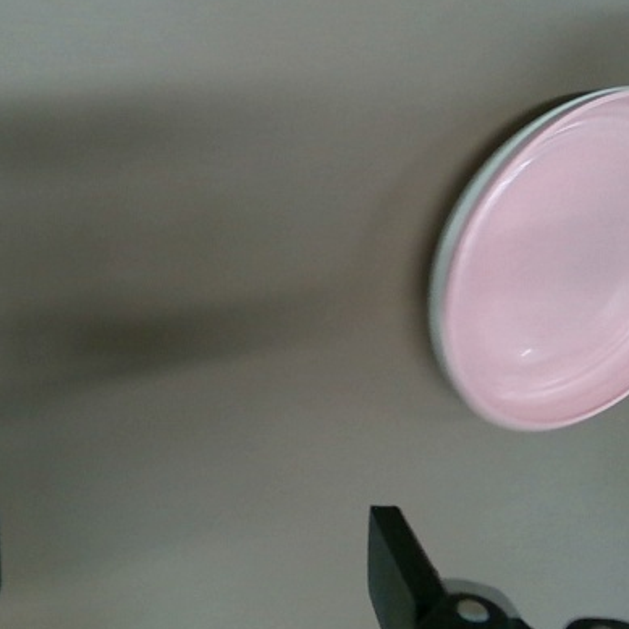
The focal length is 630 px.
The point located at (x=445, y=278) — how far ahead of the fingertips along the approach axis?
0.167 meters.
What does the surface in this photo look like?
It is a plain, greyish surface with soft shadows across it.
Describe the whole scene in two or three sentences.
A shiny pink dish with a pale outer rim is partly in view at the right edge, on a plain greyish surface. Soft dark shadows stretch across the left side. Part of a black gripper shows at the bottom right.
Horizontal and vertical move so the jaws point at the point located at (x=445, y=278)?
0.125 meters to the right and 0.050 meters up.
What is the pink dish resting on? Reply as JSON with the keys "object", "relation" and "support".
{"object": "pink dish", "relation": "on", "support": "plain greyish surface"}
